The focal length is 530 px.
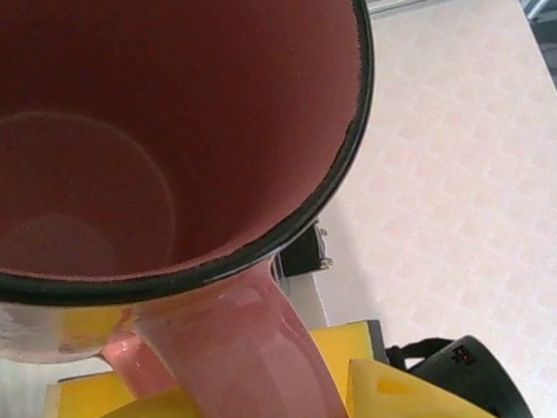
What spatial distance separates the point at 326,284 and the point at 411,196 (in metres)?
0.185

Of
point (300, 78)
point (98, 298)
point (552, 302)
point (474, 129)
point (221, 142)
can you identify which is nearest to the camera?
point (98, 298)

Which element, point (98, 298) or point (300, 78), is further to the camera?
point (300, 78)

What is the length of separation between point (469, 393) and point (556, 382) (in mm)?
607

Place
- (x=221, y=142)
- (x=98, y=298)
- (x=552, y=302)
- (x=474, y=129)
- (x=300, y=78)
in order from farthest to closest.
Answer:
1. (x=474, y=129)
2. (x=552, y=302)
3. (x=221, y=142)
4. (x=300, y=78)
5. (x=98, y=298)

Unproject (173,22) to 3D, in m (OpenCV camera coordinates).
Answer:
(-0.024, -0.042, 0.122)

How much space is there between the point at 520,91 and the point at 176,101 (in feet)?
2.681

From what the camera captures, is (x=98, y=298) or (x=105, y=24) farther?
(x=105, y=24)

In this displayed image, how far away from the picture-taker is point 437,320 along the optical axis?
2.412 ft

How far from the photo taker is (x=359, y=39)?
0.282 ft

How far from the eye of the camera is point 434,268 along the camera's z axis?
0.752m

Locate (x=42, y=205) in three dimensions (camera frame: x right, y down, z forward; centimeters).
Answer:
(-5.6, -0.1, 12.7)

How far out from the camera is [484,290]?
29.44 inches

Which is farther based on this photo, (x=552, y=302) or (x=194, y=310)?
(x=552, y=302)

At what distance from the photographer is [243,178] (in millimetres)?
117

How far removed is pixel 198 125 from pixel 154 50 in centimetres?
2.0

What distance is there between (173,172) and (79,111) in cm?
2.9

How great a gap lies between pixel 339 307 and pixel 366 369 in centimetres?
66.2

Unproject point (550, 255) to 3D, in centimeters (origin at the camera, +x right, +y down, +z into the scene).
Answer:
(40.7, 6.9, 76.4)

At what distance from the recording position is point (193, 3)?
11.7 cm

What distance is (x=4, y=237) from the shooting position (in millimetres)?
121

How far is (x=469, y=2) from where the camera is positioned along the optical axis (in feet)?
2.798

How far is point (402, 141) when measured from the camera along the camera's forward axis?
31.25 inches
